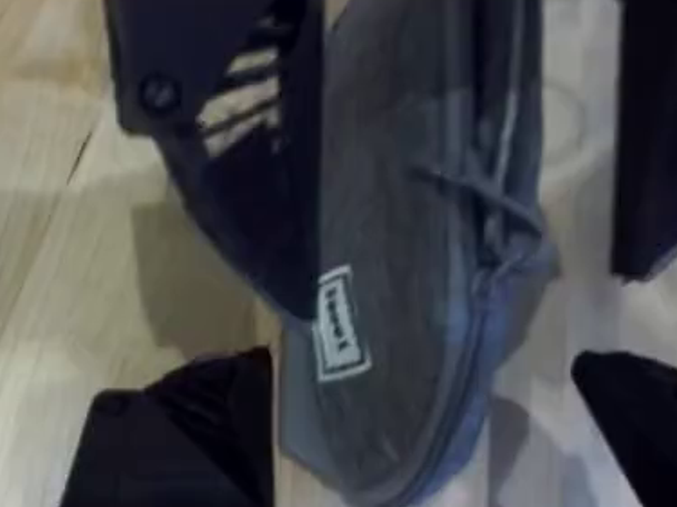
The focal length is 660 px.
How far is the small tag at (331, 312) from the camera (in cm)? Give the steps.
Actual span ≈ 3.7 cm
Edge pixels: (323, 274), (346, 378)
Apparent span = √((346 − 323)² + (378 − 274)²) = 107 px
Depth = focal length × actual span / apparent span = 660 × 3.7 / 107 = 22.8 cm
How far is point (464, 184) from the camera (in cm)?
18.9
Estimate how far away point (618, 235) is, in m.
0.18
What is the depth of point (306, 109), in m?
0.14
